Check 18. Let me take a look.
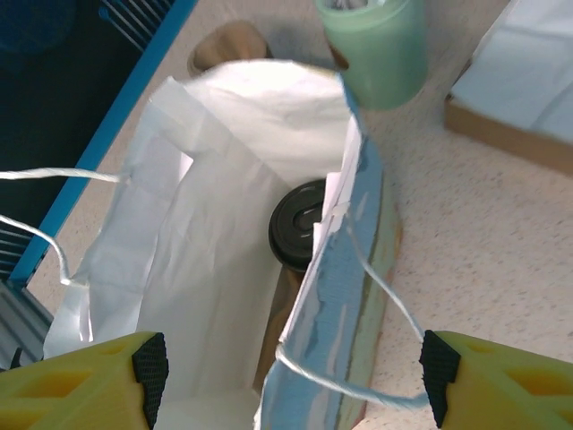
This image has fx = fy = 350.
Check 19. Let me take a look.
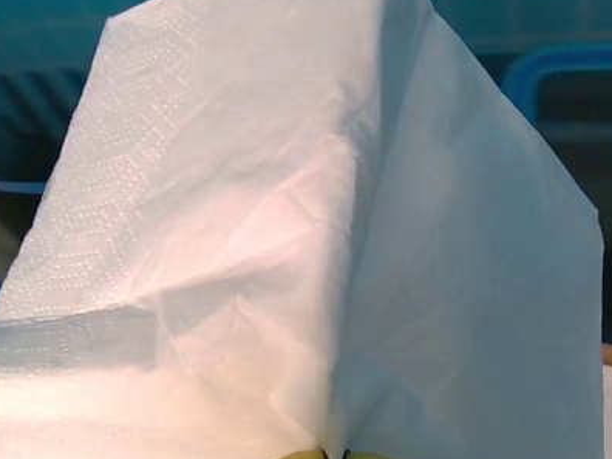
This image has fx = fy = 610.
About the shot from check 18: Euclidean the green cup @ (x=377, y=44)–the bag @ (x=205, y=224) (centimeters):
24.7
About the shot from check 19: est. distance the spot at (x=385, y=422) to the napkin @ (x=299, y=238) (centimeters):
3.5
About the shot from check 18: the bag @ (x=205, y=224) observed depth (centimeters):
27.9
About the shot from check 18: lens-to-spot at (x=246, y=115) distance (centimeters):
24.4
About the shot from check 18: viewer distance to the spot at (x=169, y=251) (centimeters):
25.1
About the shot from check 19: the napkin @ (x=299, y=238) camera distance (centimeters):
9.8
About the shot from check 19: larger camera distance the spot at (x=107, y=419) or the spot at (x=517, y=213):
spot at (x=517, y=213)
